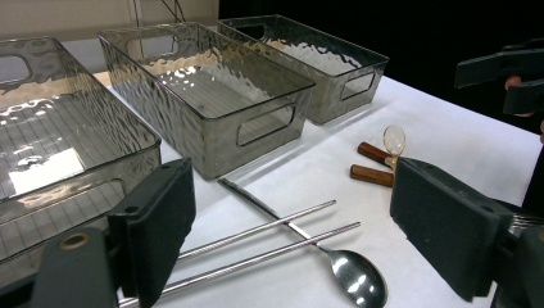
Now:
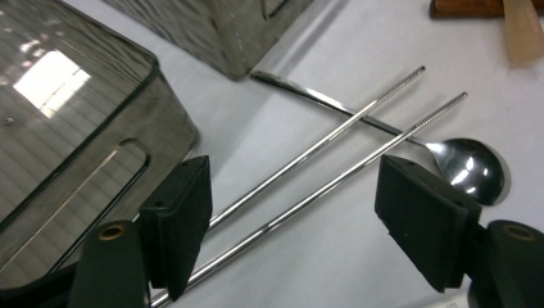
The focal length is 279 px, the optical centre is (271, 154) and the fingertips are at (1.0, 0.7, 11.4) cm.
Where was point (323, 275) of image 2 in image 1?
out of view
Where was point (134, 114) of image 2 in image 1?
[129, 166]
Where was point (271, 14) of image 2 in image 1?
[241, 145]
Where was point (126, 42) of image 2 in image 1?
[146, 128]
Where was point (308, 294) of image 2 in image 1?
out of view
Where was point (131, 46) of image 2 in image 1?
[148, 131]
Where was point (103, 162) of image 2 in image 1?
[90, 189]
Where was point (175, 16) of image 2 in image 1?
[181, 129]
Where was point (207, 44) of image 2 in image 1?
[195, 150]
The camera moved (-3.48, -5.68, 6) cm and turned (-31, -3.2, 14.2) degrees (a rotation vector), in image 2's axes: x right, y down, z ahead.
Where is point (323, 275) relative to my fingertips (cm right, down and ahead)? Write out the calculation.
In image 1: out of view, so can't triangulate
Estimated depth ≈ 16.0 cm
Right of the camera = (x − centre x) × depth / focal length = (323 − 271) × 16.0 / 279 = 3.0 cm
Down from the camera = (y − centre y) × depth / focal length = (275 − 154) × 16.0 / 279 = 6.9 cm
Offset = (right, down, depth) − fingertips = (3.0, 6.9, 16.0) − (1.0, 0.7, 11.4) = (2.0, 6.2, 4.6) cm
Between the fingers? no
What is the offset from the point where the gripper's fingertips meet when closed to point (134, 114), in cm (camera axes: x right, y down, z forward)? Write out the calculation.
In image 1: (129, 166)
Lens distortion: small
Without the rotation = (129, 166) rotated by (31, 3.2, -14.2) degrees = (124, 44)
Parallax in y = 44 − 114 = -70 px
Pixels from centre = 44 − 154 = -110 px
Depth = (focal length × move down − pixels from centre × move ahead) / parallax = (279 × (-5.68) − (-110) × 6) / (-70) = (-1584.72 − (-660)) / (-70) = -924.72 / (-70) = 13.2 cm
Right of the camera = (x − centre x) × depth / focal length = (134 − 271) × 13.2 / 279 = -6.5 cm
Down from the camera = (y − centre y) × depth / focal length = (114 − 154) × 13.2 / 279 = -1.9 cm
Offset = (right, down, depth) − fingertips = (-6.5, -1.9, 13.2) − (1.0, 0.7, 11.4) = (-7.5, -2.6, 1.8) cm
Between the fingers? no
